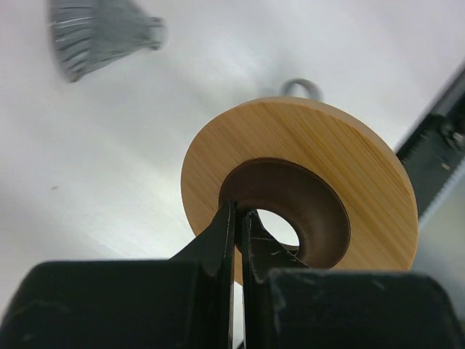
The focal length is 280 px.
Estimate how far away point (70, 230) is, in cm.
31.6
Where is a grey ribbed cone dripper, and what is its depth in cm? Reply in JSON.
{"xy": [94, 32], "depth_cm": 28.5}
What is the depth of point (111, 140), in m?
0.313
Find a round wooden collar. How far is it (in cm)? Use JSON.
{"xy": [294, 158], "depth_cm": 12.3}
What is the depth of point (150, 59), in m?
0.310
